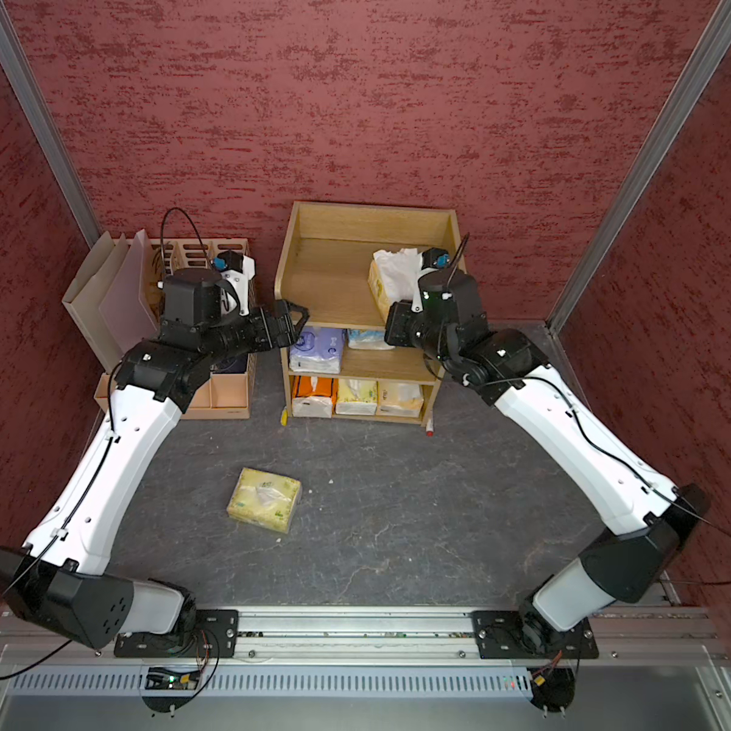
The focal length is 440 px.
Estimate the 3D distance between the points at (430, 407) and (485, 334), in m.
0.44
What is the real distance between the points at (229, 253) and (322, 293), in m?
0.25
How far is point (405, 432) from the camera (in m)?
1.02
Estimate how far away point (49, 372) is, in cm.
89.0
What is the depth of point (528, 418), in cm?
48.9
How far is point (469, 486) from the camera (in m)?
0.94
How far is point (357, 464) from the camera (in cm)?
96.6
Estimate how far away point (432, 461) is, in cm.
97.1
